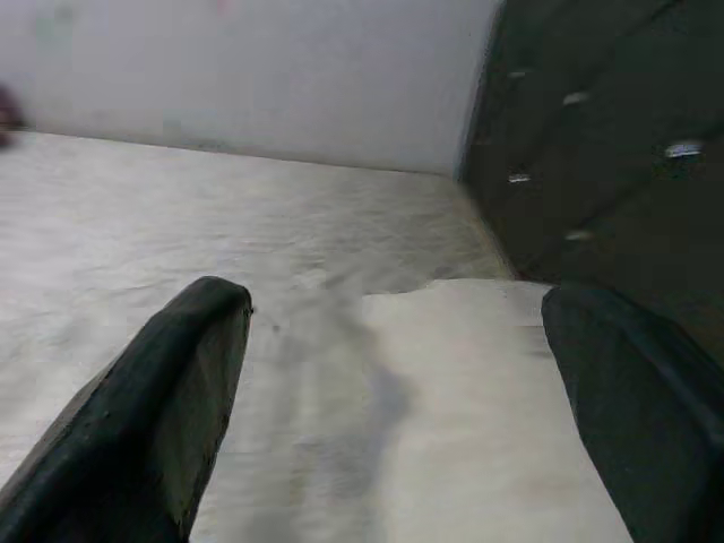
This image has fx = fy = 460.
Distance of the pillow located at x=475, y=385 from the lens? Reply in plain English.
The pillow located at x=475, y=385 sits about 42.5 cm away.
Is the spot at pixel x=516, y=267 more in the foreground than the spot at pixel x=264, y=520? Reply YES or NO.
NO
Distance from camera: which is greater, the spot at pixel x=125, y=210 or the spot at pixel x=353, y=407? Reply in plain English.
Probably the spot at pixel x=125, y=210.
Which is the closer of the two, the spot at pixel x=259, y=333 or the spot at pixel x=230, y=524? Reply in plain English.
the spot at pixel x=230, y=524
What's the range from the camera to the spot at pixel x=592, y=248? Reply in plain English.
Roughly 65.7 cm from the viewpoint.
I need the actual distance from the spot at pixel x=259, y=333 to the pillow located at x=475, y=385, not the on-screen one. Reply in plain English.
That's roughly 36.1 cm.
